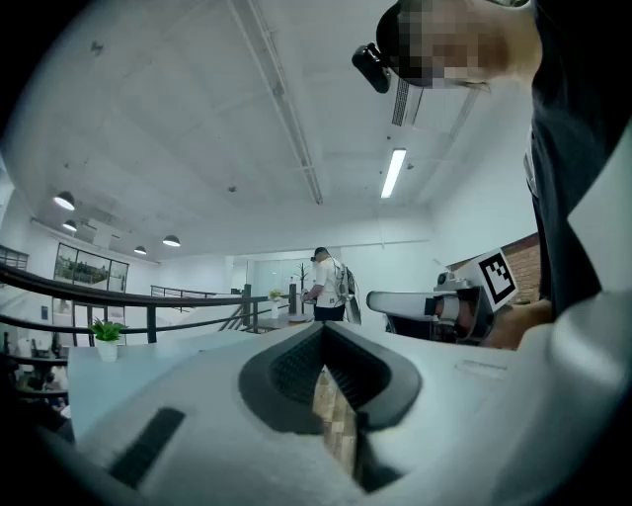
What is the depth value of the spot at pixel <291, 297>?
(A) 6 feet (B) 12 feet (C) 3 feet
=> (B) 12 feet
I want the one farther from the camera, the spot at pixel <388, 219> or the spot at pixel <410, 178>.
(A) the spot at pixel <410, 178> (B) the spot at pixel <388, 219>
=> (B) the spot at pixel <388, 219>
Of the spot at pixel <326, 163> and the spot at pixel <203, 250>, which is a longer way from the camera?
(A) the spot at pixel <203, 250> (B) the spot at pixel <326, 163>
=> (A) the spot at pixel <203, 250>
